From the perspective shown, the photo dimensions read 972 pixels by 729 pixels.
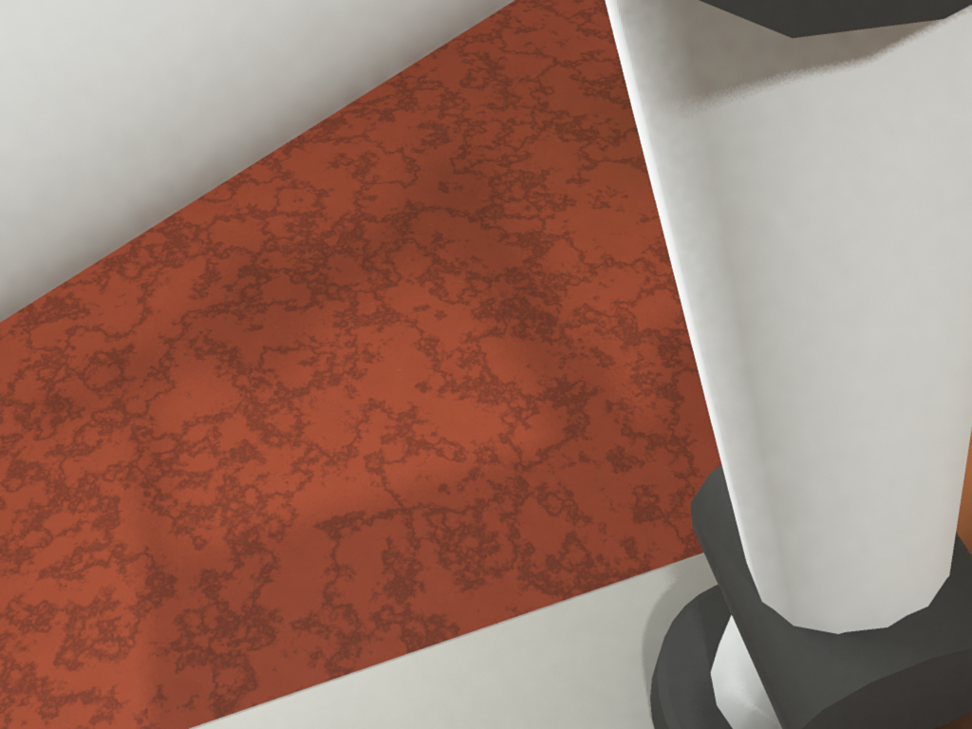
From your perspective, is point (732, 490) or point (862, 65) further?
point (732, 490)

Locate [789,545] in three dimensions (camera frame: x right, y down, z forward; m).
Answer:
(0.092, 0.055, 0.289)

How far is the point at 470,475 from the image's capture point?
4.391 ft

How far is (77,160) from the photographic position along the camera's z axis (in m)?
0.14

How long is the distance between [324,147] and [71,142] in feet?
5.79

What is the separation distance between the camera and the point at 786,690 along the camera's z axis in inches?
13.66

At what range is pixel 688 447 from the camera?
53.91 inches

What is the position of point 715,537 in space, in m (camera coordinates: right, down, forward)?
(0.094, 0.071, 0.389)

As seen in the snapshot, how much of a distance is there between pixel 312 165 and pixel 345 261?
11.02 inches

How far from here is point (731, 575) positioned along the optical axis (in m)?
0.38

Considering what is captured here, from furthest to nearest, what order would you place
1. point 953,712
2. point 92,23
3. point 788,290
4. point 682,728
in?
point 682,728 → point 953,712 → point 788,290 → point 92,23

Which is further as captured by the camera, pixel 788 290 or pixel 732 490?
pixel 732 490

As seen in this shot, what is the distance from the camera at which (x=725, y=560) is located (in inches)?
15.06

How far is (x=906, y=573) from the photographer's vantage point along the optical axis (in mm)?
296

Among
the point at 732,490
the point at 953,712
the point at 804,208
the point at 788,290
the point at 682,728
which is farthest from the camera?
the point at 682,728

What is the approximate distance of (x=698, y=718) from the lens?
0.45 metres

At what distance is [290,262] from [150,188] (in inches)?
59.45

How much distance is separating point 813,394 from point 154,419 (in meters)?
1.32

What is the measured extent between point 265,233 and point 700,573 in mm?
1294

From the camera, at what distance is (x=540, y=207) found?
5.646ft

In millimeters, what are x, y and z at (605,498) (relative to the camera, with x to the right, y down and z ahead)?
(164, 185, 1312)

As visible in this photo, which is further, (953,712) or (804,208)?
(953,712)

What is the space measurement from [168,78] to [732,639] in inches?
14.50
